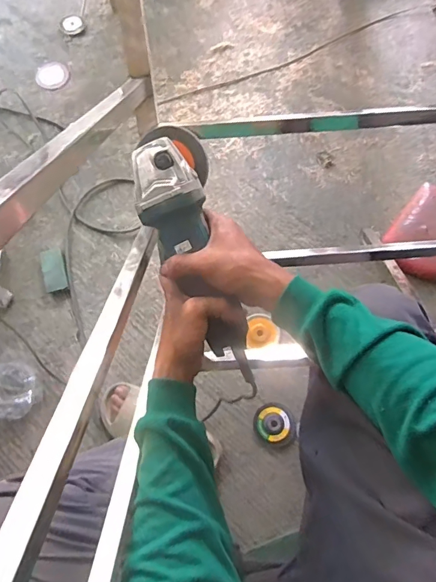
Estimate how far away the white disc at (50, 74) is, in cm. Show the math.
Endpoints: (35, 76), (70, 76)
Physical size ~ 10.8 cm
Size in the image = 70 - 35 = 35 px
Focal length ~ 430 px
Distance = focal length * physical size / size in the image = 430 * 10.8 / 35 = 132.7 cm
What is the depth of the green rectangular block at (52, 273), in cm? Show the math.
Endpoints: (50, 249), (57, 292)
Physical size ~ 11.4 cm
Size in the image = sqrt((57 - 50)**2 + (292 - 249)**2) = 44 px
Distance = focal length * physical size / size in the image = 430 * 11.4 / 44 = 111.4 cm
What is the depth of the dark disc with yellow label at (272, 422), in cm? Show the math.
Endpoints: (274, 403), (274, 447)
Physical size ~ 10.2 cm
Size in the image = 447 - 403 = 44 px
Distance = focal length * physical size / size in the image = 430 * 10.2 / 44 = 99.7 cm
